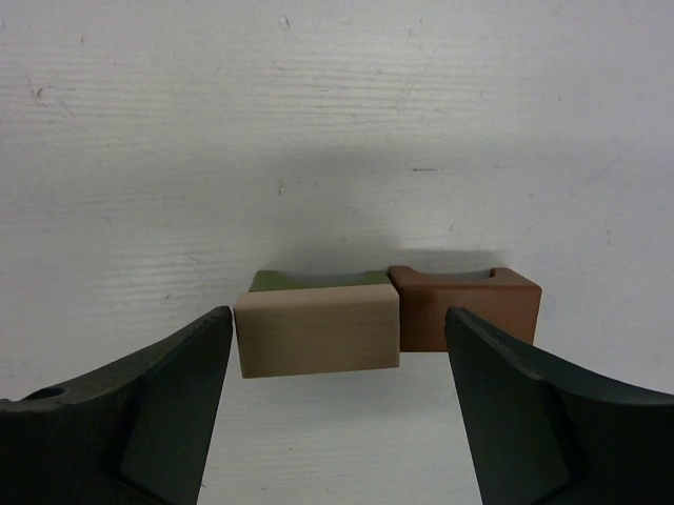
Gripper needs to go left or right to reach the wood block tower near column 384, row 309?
right
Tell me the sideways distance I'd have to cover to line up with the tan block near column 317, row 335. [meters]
0.008 m to the left
